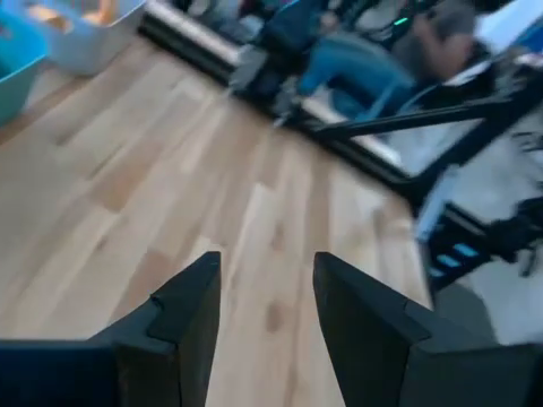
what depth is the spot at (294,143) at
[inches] 26.0 in
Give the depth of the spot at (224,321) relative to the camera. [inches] 13.9 in
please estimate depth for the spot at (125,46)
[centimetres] 56.4 cm
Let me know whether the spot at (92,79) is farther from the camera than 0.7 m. no
